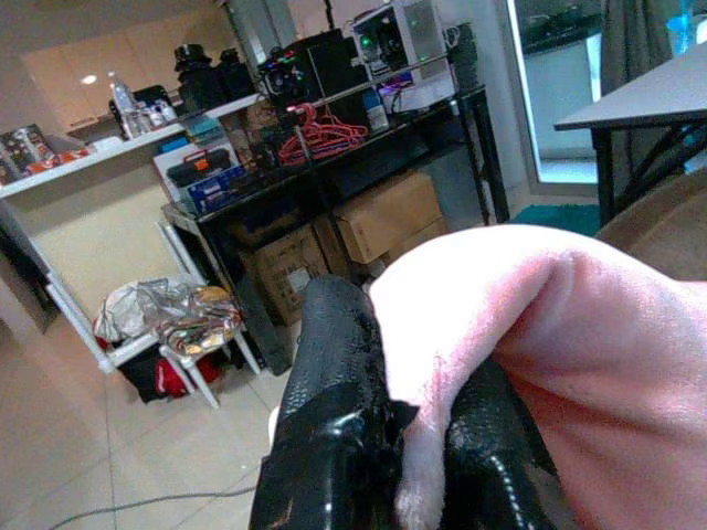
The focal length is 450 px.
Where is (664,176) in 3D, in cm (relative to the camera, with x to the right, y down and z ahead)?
(74.0, -20.3, 107.2)

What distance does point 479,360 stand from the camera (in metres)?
0.06

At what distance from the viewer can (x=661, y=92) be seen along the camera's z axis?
914 millimetres

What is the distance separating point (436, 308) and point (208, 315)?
63.44 inches

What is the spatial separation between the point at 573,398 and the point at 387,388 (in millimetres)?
44

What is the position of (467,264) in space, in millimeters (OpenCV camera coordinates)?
(18, 1, 70)

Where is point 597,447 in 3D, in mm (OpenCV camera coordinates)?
(47, 36, 86)

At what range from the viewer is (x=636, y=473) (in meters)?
0.09

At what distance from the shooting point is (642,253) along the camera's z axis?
24.07 inches

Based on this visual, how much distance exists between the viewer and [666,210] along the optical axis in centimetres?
62.0

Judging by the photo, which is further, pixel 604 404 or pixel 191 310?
pixel 191 310

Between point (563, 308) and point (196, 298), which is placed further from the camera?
point (196, 298)

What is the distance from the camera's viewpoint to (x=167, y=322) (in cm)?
159.5

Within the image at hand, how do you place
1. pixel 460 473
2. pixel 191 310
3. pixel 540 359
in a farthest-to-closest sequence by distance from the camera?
pixel 191 310 → pixel 540 359 → pixel 460 473

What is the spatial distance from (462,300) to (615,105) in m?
1.07

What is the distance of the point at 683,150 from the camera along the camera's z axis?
104.7 cm

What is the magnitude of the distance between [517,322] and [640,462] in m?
0.04

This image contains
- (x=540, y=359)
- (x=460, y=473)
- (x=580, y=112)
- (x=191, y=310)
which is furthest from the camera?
(x=191, y=310)

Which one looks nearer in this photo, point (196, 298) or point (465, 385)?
point (465, 385)

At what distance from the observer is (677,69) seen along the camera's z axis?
1018 millimetres

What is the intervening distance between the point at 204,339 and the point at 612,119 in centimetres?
136.4

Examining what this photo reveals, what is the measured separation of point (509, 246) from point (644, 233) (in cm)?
66.7

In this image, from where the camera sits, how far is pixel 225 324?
5.253ft
